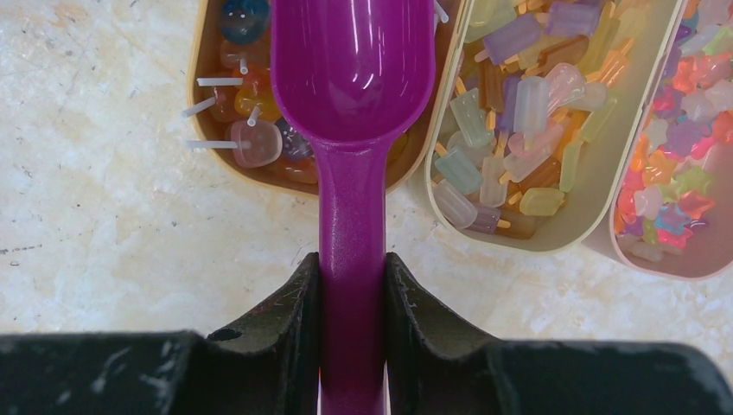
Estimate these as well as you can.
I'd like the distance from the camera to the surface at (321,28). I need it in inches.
5.2 in

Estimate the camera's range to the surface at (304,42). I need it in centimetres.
13.1 cm

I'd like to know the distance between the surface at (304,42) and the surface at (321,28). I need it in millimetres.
8 mm

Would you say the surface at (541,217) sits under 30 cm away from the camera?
yes

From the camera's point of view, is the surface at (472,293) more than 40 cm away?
no

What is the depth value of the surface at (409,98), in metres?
0.129 m

